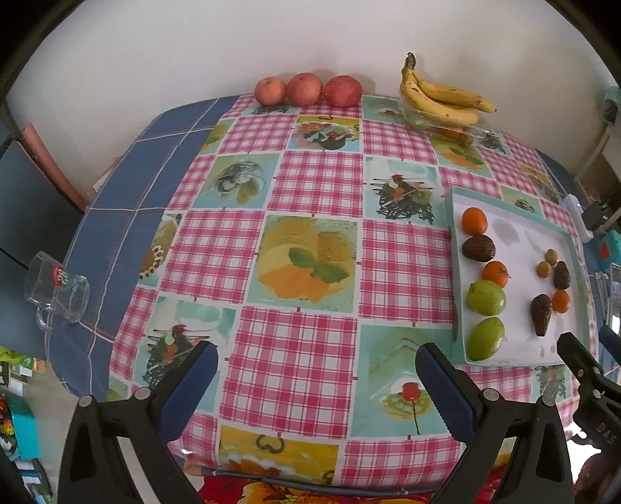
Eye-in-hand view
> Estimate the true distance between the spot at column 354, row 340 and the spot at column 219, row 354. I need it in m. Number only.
0.138
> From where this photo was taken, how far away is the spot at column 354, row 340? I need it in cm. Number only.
22.8
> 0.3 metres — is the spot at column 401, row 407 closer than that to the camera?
yes
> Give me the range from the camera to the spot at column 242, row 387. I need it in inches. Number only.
8.1
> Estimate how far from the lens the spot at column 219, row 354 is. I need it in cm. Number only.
22.1
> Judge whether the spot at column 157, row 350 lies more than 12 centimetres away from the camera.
yes
